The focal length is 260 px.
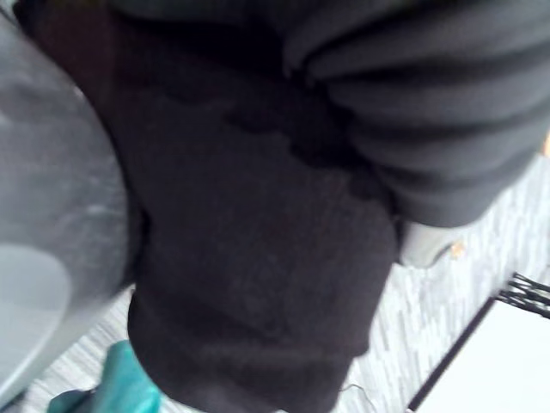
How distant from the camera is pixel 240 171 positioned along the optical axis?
8.1cm

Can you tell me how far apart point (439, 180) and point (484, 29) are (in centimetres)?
2.4

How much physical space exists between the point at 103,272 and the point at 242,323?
50 mm

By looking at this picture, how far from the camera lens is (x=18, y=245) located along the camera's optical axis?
2.78 inches

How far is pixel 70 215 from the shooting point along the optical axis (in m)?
0.078

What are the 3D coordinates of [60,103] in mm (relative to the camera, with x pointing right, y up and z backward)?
(-64, 32, -75)

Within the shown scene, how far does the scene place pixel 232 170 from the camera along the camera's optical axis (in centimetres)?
8.1

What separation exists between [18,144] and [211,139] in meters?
0.050

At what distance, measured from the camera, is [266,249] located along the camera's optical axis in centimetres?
8.1

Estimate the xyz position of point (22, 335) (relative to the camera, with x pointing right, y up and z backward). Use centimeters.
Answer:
(-7.2, -3.4, -7.1)

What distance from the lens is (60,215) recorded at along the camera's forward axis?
0.249ft

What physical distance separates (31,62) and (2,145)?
0.085 ft

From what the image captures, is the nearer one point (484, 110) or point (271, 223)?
point (484, 110)

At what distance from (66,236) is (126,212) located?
0.056 feet

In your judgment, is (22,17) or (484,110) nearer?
(484,110)

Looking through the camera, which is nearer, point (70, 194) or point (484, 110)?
point (484, 110)

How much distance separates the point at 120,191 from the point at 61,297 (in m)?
0.036

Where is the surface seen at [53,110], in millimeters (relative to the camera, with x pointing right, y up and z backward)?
(-65, 30, -74)

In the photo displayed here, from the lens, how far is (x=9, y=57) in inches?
2.71

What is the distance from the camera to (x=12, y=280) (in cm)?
7.0

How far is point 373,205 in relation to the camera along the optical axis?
0.053m
